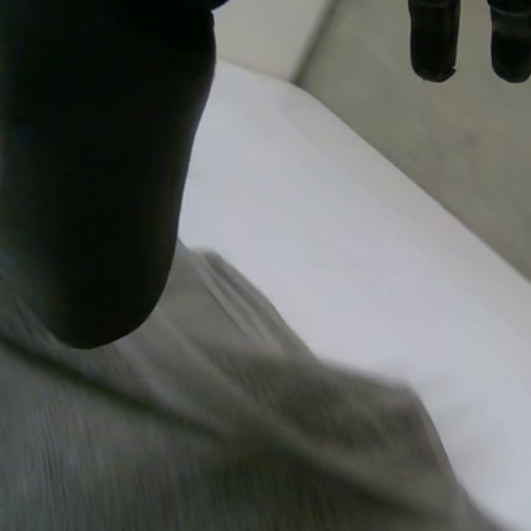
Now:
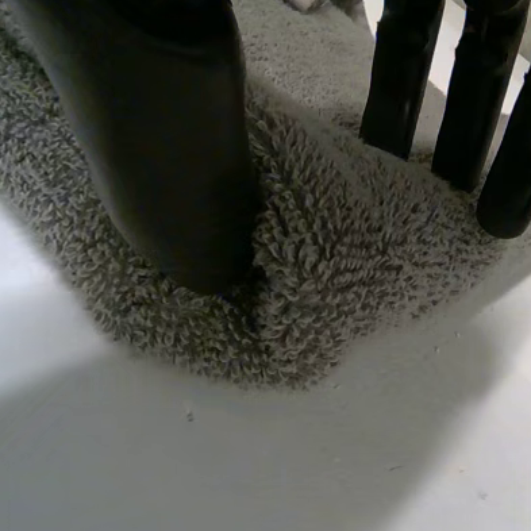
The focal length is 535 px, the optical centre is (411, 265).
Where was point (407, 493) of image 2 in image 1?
out of view
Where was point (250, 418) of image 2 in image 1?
out of view
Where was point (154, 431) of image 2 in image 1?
out of view
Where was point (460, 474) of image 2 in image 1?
out of view
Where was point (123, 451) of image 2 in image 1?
out of view
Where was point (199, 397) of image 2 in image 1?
out of view
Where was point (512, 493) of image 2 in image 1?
out of view
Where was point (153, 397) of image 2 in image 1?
out of view
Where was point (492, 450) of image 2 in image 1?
out of view
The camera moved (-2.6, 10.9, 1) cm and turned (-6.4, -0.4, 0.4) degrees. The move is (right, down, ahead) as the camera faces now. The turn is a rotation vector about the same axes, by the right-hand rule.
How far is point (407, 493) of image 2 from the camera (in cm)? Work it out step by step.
Match in image 1: out of view, so can't triangulate
Estimated depth ≈ 12.0 cm
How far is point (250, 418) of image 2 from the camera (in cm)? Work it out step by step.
Match in image 1: out of view, so can't triangulate
Estimated depth ≈ 11.3 cm
